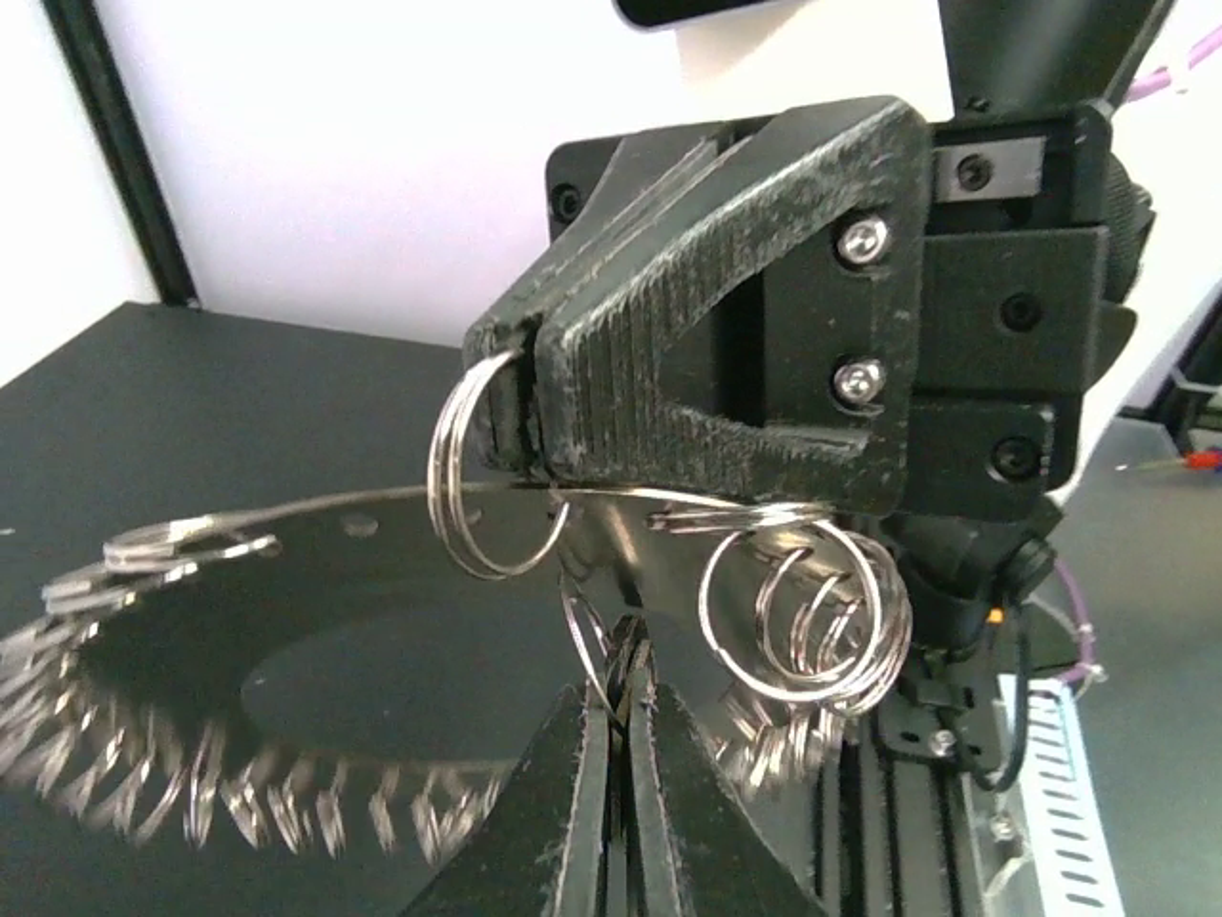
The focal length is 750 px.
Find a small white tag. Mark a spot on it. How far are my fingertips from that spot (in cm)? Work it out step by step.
Where the fingertips would meet: at (619, 723), depth: about 9.6 cm
Small white tag: at (770, 58), depth: about 13.5 cm
Forward = object depth - fingertip depth = 13.5 - 9.6 = 3.9 cm
Right of the fingertips: about 2.8 cm
Down from the fingertips: about -10.6 cm
Total distance = sqrt(forward^2 + right^2 + down^2) = sqrt(3.9^2 + 2.8^2 + (-10.6)^2) = 11.6 cm
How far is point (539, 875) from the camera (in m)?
0.053
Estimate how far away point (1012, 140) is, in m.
0.123
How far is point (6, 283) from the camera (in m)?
0.648
